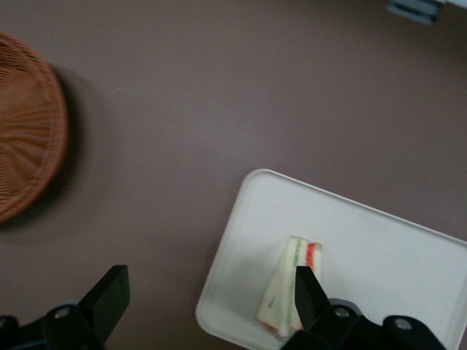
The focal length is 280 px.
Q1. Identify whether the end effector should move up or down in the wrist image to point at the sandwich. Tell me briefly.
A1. Needs to go down.

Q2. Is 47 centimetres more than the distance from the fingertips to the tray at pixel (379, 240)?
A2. Yes

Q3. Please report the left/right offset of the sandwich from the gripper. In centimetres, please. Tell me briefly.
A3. Best guess: 7.3 centimetres to the right.

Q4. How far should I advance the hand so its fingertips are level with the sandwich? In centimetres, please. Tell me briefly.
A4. 18.8 centimetres along the approach axis.

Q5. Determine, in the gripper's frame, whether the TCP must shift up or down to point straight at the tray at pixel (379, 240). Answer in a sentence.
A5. It's down.

